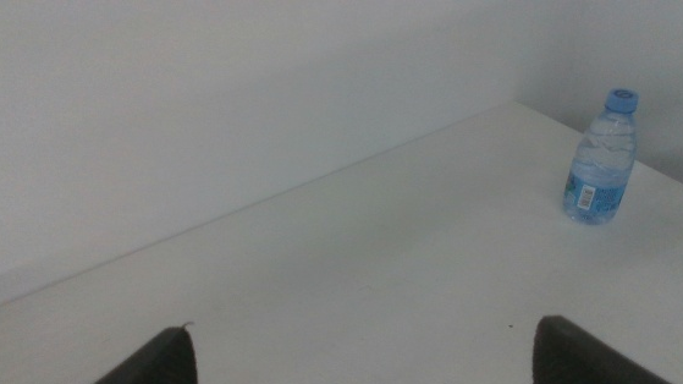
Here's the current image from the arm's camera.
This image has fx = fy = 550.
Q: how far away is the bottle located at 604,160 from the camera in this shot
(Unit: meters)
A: 0.617 meters
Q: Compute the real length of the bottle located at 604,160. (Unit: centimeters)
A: 16.3 centimeters
